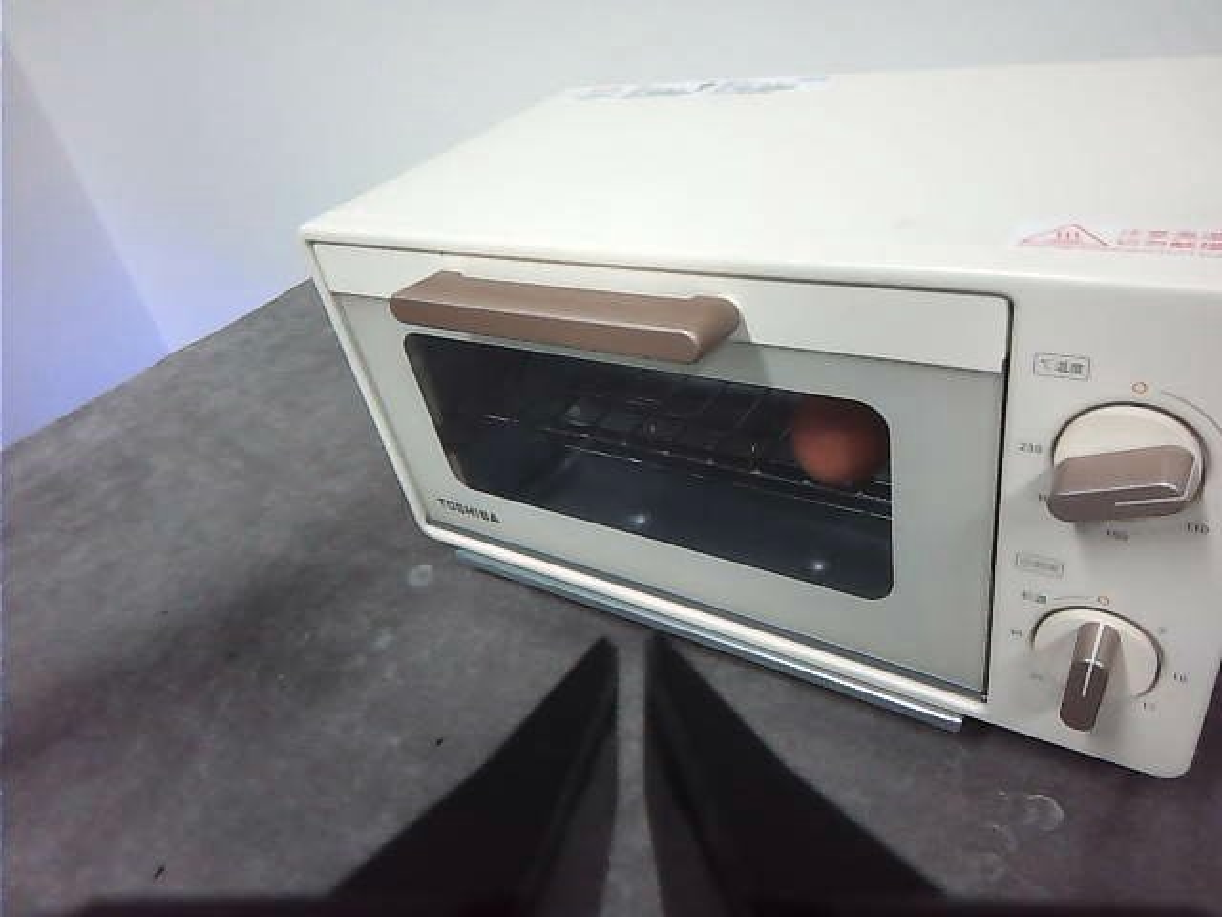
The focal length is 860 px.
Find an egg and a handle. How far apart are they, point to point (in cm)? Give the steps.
Egg: pixel (842, 444), depth ~ 28.7 cm
Handle: pixel (673, 329), depth ~ 25.8 cm
Offset across the image ~ 6.7 cm
Depth offset = 28.7 - 25.8 = 2.9 cm
Distance = sqrt(offset across the image**2 + depth offset**2) = sqrt(6.7**2 + 2.9**2) = 7.3 cm
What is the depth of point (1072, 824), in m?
0.307
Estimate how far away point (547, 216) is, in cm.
32.4
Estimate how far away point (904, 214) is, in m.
0.263
